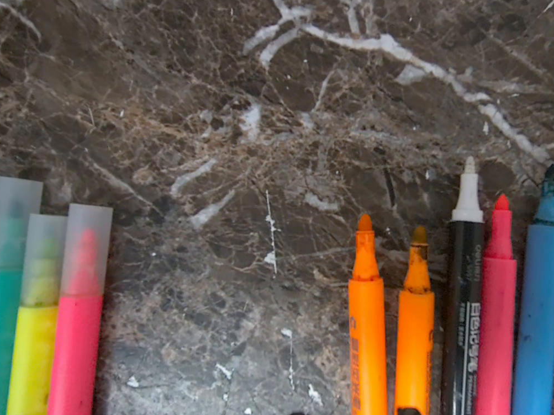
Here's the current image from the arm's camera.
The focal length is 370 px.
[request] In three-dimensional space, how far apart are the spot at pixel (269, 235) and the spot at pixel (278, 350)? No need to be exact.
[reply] 5 centimetres
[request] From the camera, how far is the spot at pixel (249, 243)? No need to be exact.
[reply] 17 centimetres
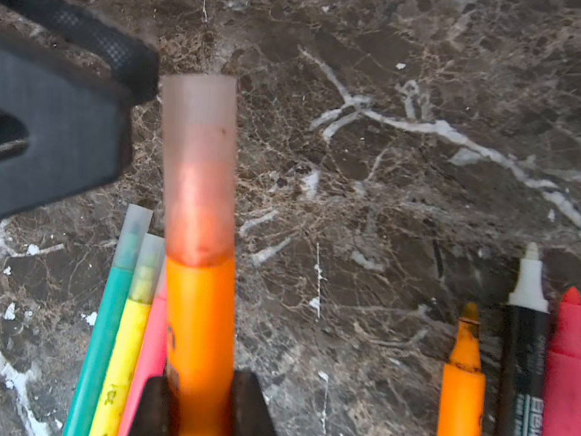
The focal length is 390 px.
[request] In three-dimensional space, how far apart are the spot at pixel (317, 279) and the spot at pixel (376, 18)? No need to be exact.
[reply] 14 centimetres
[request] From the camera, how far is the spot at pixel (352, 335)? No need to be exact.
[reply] 21 centimetres
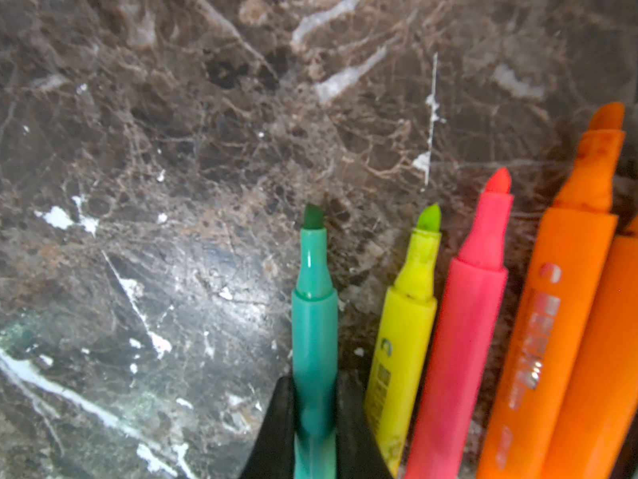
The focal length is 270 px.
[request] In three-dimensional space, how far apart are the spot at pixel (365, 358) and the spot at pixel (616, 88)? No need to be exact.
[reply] 11 centimetres
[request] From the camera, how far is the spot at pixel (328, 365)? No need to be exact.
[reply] 8 centimetres
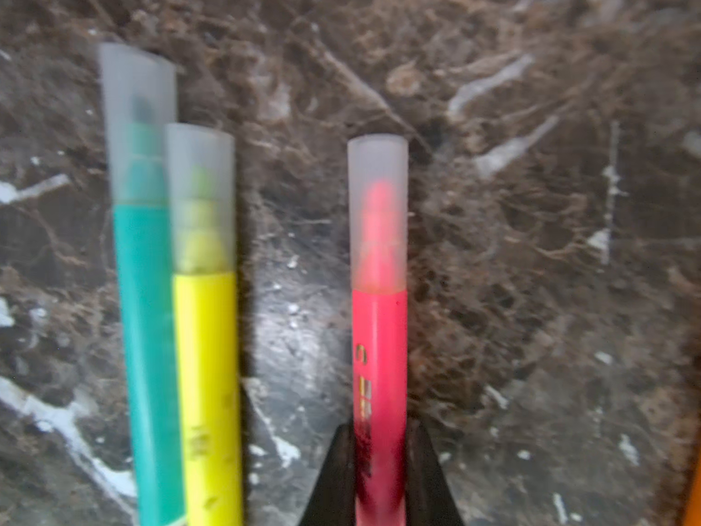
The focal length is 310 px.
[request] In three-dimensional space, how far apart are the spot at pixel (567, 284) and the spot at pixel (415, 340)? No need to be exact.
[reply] 4 centimetres
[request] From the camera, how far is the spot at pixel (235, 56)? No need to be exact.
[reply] 9 centimetres
